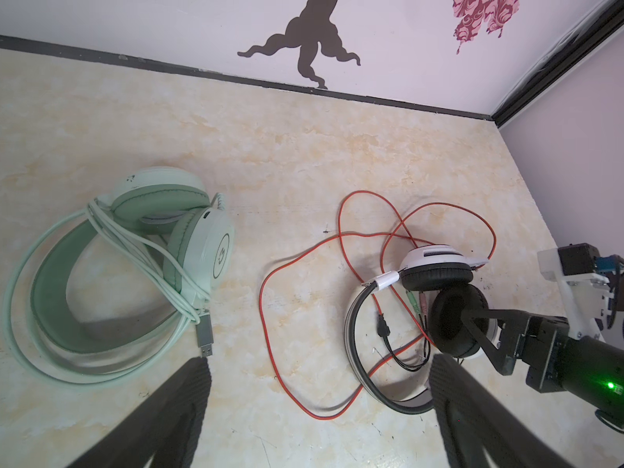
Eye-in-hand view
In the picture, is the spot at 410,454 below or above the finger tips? In the picture, the spot at 410,454 is below the finger tips.
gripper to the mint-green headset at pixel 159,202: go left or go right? My answer: left.
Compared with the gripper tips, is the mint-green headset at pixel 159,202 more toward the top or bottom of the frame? The mint-green headset at pixel 159,202 is closer to the top edge than the gripper tips.
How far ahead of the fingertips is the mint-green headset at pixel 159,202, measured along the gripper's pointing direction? 197 millimeters more.
